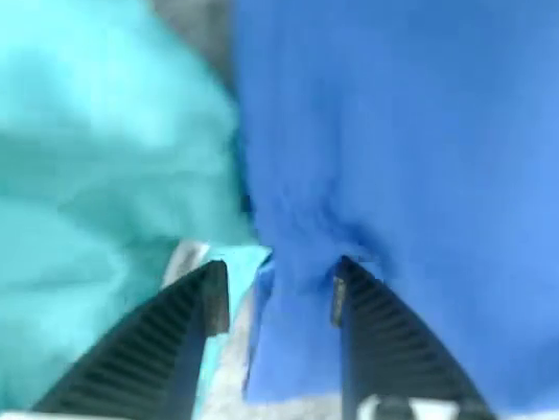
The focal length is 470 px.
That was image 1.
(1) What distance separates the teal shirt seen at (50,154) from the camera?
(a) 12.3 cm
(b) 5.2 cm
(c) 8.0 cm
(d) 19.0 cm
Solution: (a)
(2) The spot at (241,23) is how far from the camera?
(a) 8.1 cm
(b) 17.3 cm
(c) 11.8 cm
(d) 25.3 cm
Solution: (c)
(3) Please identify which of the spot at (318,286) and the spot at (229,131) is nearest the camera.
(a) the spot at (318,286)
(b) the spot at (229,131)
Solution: (b)
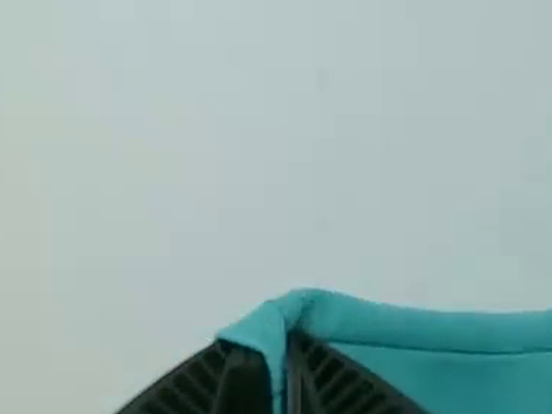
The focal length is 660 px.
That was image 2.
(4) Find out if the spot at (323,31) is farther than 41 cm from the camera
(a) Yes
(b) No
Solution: (b)
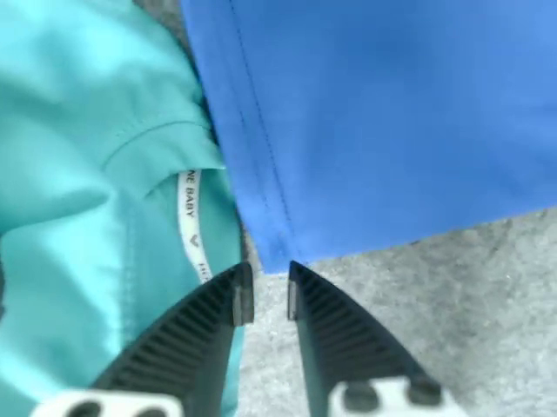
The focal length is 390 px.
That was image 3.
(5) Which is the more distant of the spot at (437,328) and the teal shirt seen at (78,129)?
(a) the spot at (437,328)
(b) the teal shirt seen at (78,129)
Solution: (a)
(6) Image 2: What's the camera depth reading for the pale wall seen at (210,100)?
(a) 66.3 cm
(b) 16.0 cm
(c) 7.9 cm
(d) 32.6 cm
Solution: (d)
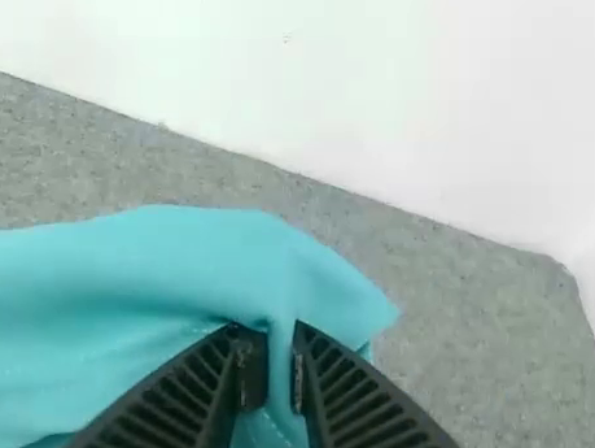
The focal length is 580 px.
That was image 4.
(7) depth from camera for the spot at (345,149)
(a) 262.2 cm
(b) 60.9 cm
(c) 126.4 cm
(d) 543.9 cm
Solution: (b)
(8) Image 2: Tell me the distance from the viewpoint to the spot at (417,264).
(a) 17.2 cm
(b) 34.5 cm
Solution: (b)
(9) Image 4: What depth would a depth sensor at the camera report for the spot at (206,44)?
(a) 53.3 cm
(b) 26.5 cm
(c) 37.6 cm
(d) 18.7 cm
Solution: (a)
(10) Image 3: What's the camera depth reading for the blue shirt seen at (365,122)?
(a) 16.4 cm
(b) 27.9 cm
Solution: (a)
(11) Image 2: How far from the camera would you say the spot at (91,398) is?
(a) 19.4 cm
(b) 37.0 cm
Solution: (b)
